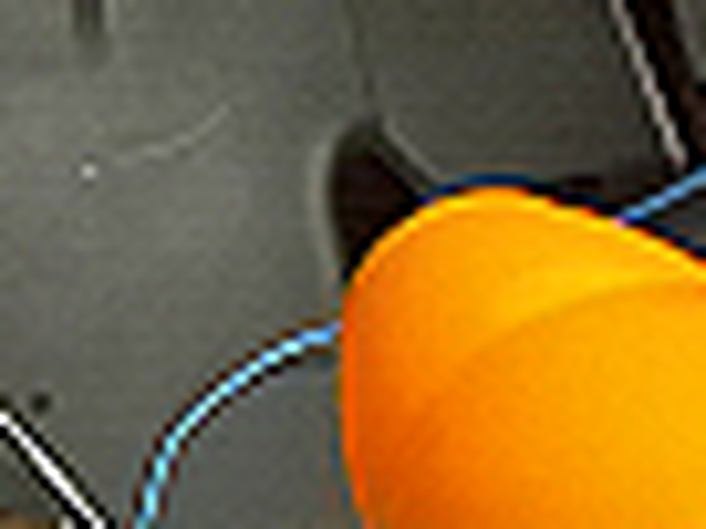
**Straight-line distance, the orange bowl at (659,420) to point (586,77)?**
approximately 45.4 centimeters

**Which has the larger depth value, the orange bowl at (659,420) or point (617,181)?**
point (617,181)

**What's the depth of point (586,77) in this frame?**
approximately 54.8 centimeters

**Estimate the distance from the camera to point (5,399).**
approximately 37.8 centimeters

